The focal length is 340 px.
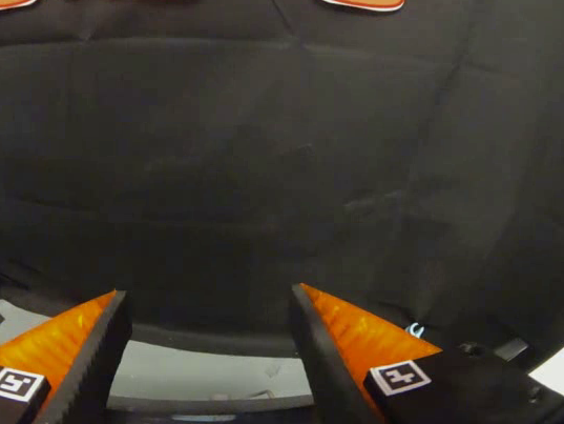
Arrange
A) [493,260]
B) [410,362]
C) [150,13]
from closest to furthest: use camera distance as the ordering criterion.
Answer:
1. [410,362]
2. [150,13]
3. [493,260]

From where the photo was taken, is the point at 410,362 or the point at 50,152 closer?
the point at 410,362

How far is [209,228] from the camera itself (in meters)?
0.690

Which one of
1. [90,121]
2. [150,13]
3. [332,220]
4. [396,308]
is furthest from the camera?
[396,308]

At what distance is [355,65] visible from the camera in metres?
0.506

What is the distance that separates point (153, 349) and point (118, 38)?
3.501ft

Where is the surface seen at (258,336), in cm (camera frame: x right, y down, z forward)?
(-5.4, 45.3, 103.2)

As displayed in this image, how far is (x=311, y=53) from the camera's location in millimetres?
482

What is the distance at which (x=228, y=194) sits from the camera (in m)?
0.634

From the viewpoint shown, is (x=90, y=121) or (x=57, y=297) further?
(x=57, y=297)

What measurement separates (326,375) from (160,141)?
53.3 cm

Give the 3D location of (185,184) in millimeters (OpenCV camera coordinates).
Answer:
(-176, -56, 610)

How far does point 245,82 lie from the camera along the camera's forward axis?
1.633 feet

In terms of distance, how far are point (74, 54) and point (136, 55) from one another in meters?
0.109

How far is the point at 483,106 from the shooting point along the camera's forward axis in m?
0.593

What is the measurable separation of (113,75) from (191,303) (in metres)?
0.689

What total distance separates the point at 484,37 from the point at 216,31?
0.514m

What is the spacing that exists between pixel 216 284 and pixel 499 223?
0.753 m

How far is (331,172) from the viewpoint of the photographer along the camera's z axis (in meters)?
0.633

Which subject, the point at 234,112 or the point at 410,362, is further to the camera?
the point at 234,112

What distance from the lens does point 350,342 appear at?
116 millimetres

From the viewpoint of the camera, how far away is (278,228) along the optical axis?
0.710 meters

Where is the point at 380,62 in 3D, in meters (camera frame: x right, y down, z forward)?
(0.177, -0.272, 0.508)
